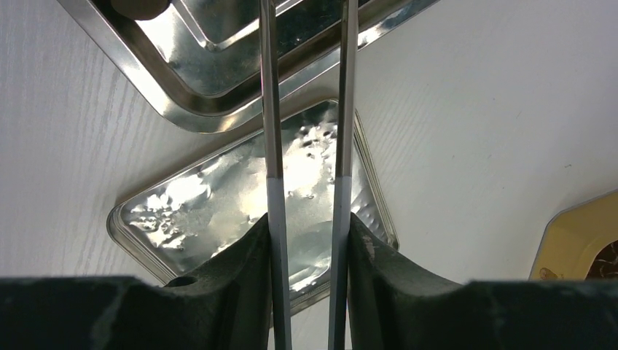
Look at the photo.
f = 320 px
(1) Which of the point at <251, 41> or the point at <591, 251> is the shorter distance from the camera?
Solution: The point at <251, 41>
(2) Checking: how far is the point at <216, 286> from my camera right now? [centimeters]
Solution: 6.5 cm
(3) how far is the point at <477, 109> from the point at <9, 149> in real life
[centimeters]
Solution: 32.2 cm
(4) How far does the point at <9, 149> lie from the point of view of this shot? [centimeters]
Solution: 17.2 cm
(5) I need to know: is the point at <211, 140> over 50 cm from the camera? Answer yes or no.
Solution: No
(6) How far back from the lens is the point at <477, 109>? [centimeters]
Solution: 26.4 cm
